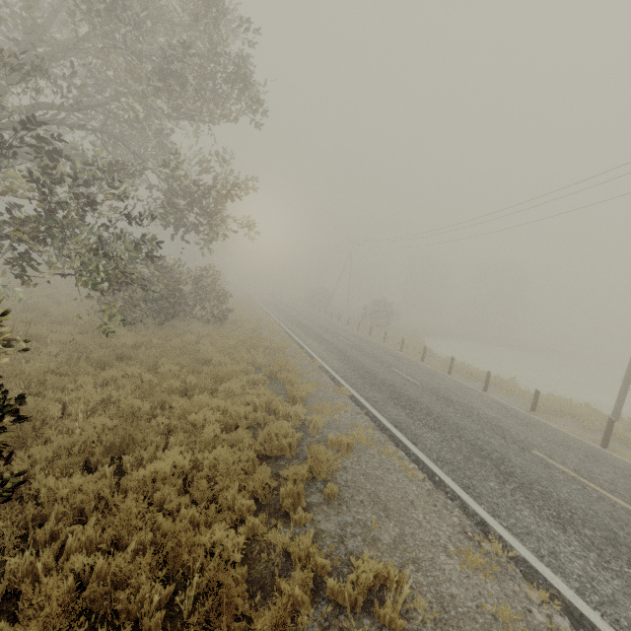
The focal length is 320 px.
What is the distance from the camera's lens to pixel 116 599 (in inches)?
134

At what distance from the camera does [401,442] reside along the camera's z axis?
796 centimetres

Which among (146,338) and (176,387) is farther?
(146,338)

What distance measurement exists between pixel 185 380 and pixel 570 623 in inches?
352

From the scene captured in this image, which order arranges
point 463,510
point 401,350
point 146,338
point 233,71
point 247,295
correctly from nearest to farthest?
1. point 463,510
2. point 233,71
3. point 146,338
4. point 401,350
5. point 247,295

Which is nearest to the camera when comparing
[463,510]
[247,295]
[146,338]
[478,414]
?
[463,510]

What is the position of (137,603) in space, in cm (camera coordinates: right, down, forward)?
(-187, 303, 332)

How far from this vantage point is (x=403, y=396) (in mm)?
11359

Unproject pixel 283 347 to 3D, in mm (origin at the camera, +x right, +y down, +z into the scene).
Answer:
(-1545, 1545, 15211)

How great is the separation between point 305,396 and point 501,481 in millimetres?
5259

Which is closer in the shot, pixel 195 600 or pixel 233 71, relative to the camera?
pixel 195 600

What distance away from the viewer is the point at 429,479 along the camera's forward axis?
6660 millimetres

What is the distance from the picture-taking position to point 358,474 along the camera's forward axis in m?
6.41

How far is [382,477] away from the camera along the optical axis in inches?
255

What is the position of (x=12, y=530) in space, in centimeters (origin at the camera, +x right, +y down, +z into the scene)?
(-379, 269, 395)

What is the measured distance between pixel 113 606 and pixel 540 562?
18.8 ft

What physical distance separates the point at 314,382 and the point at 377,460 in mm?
5019

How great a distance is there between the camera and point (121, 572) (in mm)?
3549

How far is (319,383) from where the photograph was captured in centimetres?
1200

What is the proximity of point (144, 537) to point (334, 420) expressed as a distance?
5.59 meters

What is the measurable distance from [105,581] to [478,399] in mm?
12996

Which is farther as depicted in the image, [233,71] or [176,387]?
[233,71]

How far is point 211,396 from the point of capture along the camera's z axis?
844 centimetres
